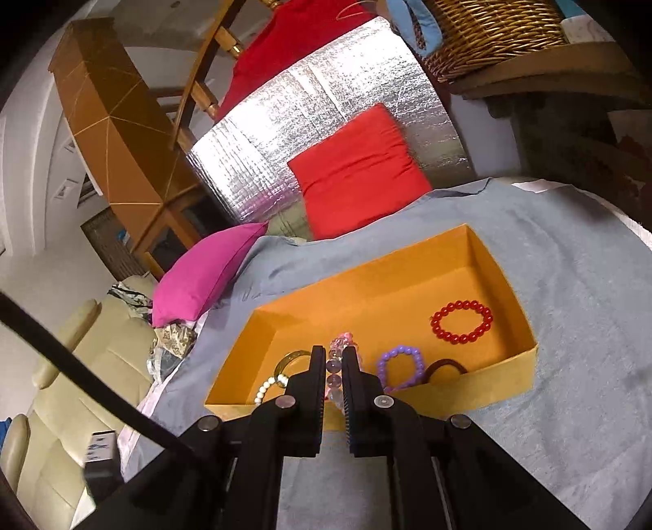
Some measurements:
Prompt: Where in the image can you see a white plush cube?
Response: not in the image

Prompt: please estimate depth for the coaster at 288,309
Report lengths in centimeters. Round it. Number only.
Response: coaster not visible

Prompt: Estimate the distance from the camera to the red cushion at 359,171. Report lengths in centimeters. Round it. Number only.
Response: 70

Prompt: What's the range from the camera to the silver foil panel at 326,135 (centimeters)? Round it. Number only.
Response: 77

